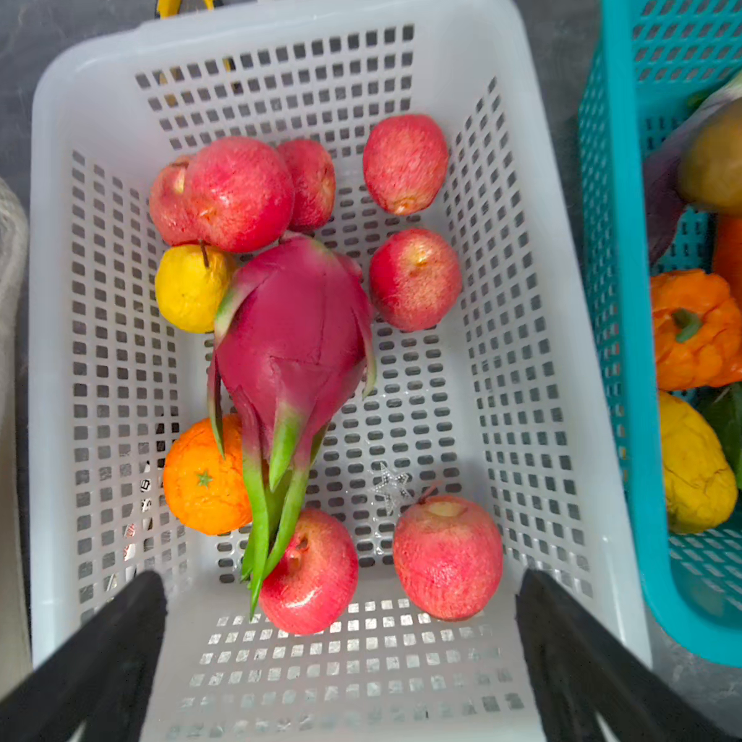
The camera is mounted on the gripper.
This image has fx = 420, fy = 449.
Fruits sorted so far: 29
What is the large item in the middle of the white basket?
A dragon fruit
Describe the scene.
A white plastic basket holds several reddish fruits, a pink dragon fruit with green tips, an orange and a small yellow fruit. To its right is part of a teal basket with more produce, including a wrinkled orange item with a green stem. Two dark gripper fingers show at the bottom of the view.
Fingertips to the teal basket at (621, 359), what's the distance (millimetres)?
170 mm.
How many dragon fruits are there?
One
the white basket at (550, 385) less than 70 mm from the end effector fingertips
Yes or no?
No.
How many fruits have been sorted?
29 fruits have been sorted so far.
